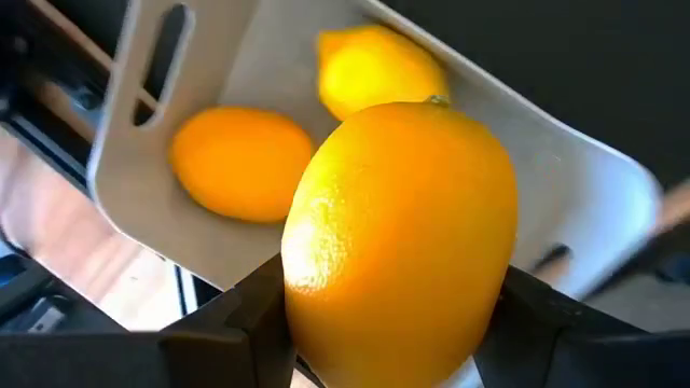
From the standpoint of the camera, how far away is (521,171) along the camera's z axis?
7.79 inches

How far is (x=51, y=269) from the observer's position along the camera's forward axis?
306mm

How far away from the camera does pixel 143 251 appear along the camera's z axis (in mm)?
278

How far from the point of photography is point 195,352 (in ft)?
0.15

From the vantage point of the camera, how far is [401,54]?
6.32 inches

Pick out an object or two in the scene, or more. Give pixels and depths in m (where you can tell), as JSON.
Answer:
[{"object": "tub", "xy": [205, 233]}, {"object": "lemon", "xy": [398, 233], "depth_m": 0.064}]

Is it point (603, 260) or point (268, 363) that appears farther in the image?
point (603, 260)

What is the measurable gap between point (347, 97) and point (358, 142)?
101 millimetres

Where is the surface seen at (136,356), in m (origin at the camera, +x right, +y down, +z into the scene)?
(-0.022, 0.016, 0.035)

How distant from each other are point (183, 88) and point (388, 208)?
0.563 ft

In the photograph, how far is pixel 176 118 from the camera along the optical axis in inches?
7.70

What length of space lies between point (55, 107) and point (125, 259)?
0.419 feet

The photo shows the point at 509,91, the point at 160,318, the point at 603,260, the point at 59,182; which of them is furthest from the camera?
the point at 160,318

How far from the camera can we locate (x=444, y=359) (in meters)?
0.07

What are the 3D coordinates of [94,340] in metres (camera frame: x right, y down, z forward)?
(-0.026, 0.014, 0.035)

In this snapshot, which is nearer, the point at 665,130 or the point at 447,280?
the point at 447,280

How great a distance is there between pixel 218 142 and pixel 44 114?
0.13 m

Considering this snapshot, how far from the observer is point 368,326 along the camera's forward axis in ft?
0.21
